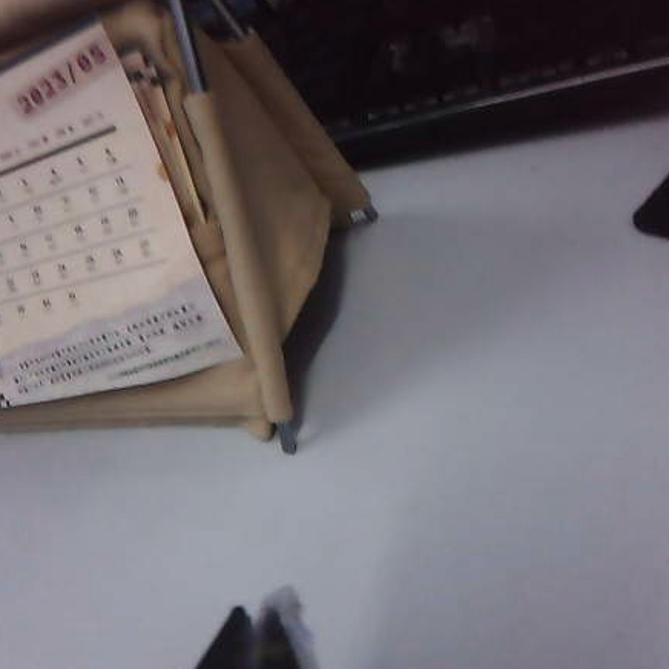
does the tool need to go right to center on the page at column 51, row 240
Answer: no
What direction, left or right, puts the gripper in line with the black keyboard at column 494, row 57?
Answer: right
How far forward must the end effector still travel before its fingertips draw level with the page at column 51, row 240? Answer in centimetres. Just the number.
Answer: 16.8
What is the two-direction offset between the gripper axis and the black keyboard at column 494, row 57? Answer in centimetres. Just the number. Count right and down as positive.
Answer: (8.3, -2.6)
